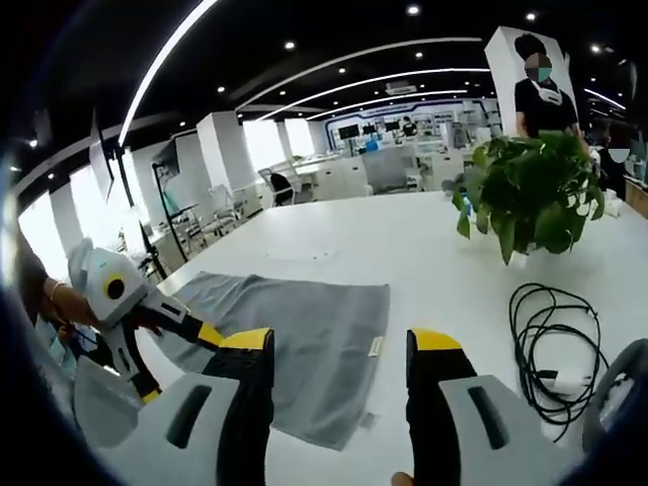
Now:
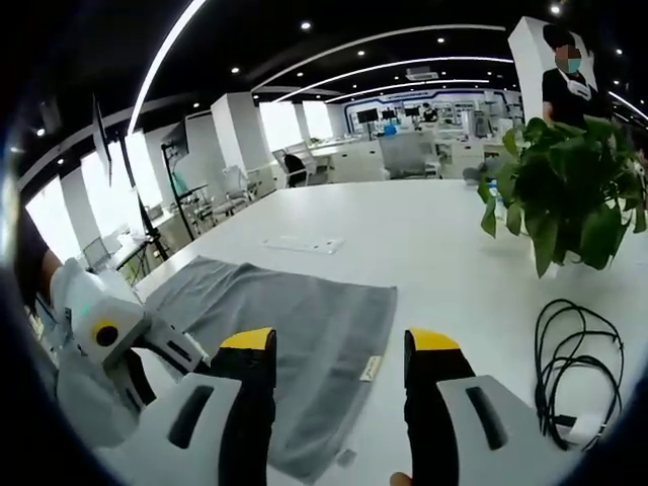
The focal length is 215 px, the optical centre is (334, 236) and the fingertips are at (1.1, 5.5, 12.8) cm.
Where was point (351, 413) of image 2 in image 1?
[366, 382]
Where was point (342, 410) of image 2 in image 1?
[357, 381]
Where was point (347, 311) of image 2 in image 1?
[350, 306]
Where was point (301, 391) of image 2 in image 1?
[320, 371]
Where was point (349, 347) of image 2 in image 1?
[356, 333]
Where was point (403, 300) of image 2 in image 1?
[395, 293]
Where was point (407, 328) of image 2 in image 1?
[408, 326]
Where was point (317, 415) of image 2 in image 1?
[337, 388]
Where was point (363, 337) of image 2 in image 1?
[366, 324]
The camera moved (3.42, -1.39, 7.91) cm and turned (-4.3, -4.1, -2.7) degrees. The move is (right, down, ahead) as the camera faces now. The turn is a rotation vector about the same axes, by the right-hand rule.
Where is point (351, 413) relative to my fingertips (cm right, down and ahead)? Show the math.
Match in image 1: (366, 382)
Lens distortion: too large to triangulate
Estimated depth ≈ 18.6 cm
Right of the camera ≈ 2.0 cm
Down from the camera ≈ 20.7 cm
From the fingertips = (right, down, depth) - fingertips = (2.0, 20.7, 18.6) - (1.1, 5.5, 12.8) = (0.9, 15.2, 5.8) cm
If I closed now, would that point be between the fingertips? no
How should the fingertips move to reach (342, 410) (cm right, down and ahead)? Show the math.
Match in image 1: (357, 381)
Lens distortion: too large to triangulate
Estimated depth ≈ 19.2 cm
Right of the camera ≈ 0.9 cm
Down from the camera ≈ 20.7 cm
From the fingertips = (right, down, depth) - fingertips = (0.9, 20.7, 19.2) - (1.1, 5.5, 12.8) = (-0.2, 15.2, 6.4) cm
If I closed now, would that point be between the fingertips? no
